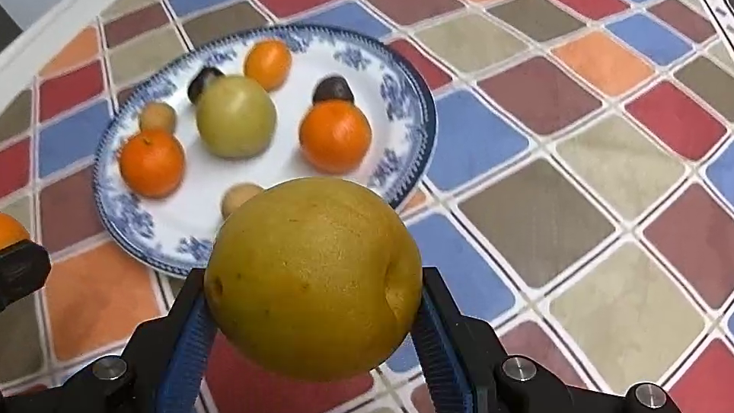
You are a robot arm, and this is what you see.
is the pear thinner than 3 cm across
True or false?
false
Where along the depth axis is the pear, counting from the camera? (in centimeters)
9.1 cm
